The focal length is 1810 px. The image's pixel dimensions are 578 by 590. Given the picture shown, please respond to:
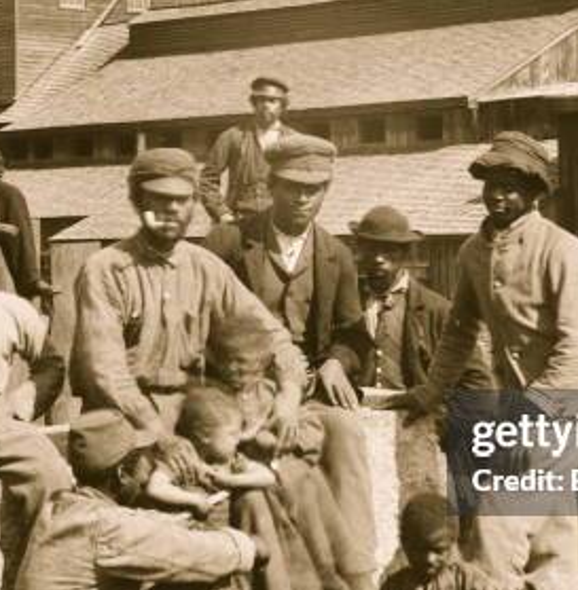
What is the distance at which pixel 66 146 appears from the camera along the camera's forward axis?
3395cm

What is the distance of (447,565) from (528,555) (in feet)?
1.43

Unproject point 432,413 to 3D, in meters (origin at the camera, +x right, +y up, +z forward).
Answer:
(0.57, -0.47, 7.19)

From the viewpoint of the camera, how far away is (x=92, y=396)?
6242 mm

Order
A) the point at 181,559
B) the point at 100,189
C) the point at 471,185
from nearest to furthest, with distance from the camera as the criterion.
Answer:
the point at 181,559, the point at 471,185, the point at 100,189

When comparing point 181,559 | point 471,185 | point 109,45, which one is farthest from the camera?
point 109,45

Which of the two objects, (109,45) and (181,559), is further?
(109,45)

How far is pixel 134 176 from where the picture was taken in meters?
6.35

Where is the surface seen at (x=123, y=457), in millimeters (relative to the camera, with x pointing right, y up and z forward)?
(-543, -536, 6005)

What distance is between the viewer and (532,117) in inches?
1071

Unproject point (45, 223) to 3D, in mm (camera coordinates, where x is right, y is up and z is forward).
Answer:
(-4071, 1207, 30433)

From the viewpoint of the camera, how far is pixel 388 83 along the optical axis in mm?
28995

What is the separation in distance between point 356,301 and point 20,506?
161cm

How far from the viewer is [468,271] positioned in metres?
6.85

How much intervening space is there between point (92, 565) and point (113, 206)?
78.1ft

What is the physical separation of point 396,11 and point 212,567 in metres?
27.3

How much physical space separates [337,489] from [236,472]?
0.63 meters

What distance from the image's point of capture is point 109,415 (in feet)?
20.0

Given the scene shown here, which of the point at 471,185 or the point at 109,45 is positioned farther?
the point at 109,45

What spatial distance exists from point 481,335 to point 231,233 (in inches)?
42.7

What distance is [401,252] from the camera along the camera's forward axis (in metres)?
8.09

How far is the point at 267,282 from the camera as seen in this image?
23.5 ft

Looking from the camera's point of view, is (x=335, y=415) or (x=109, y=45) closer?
(x=335, y=415)
